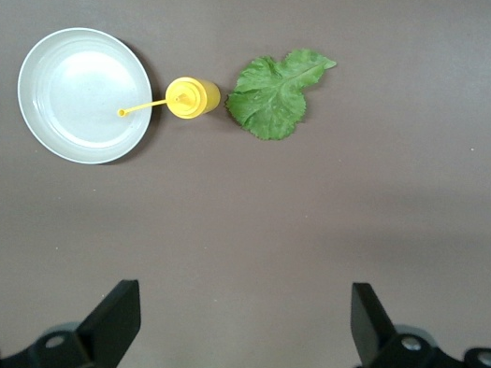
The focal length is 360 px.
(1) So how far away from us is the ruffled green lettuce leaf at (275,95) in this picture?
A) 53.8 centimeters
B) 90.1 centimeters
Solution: A
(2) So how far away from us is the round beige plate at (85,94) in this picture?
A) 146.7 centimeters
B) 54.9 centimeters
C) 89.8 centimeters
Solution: B
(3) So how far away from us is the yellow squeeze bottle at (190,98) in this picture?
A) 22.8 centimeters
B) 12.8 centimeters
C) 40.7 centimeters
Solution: C
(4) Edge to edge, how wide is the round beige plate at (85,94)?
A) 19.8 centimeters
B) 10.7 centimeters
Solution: A
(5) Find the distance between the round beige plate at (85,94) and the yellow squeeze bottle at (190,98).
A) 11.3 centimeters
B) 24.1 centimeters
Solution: B
